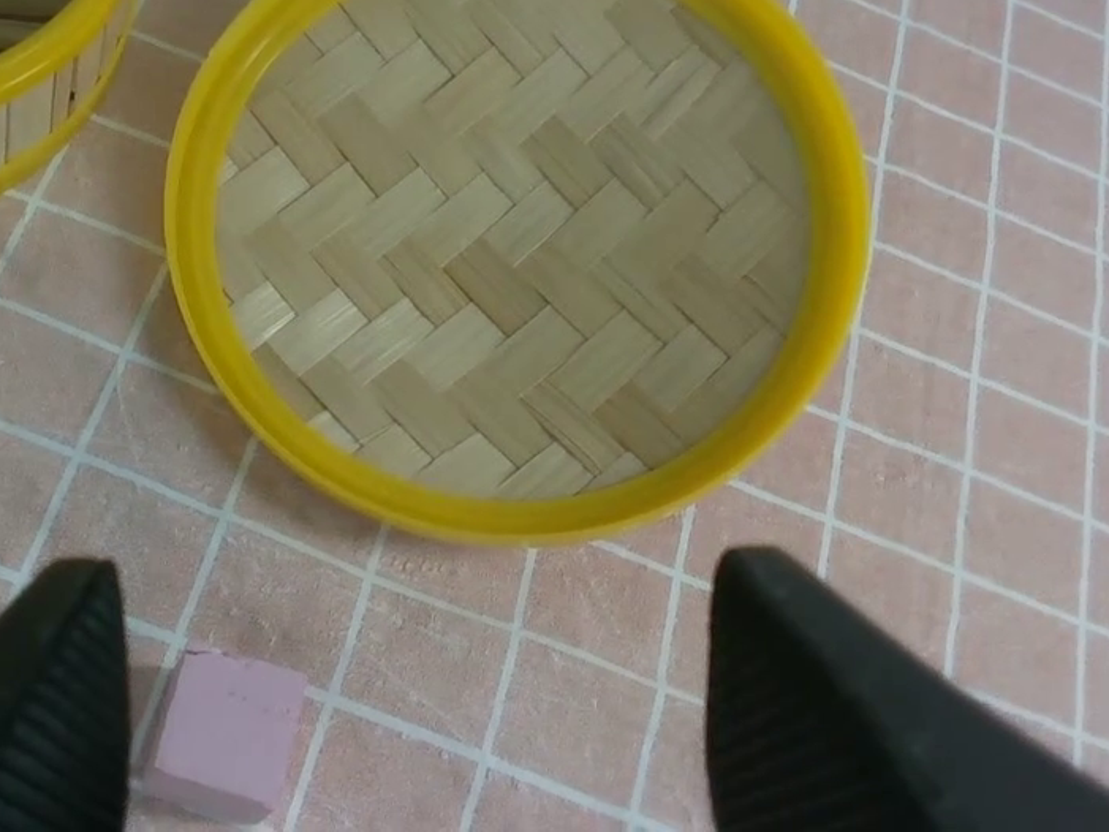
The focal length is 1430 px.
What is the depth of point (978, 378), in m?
0.535
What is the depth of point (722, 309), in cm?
46.7
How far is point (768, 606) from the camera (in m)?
0.103
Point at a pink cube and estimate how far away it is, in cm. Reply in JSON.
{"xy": [215, 771], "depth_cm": 37.2}
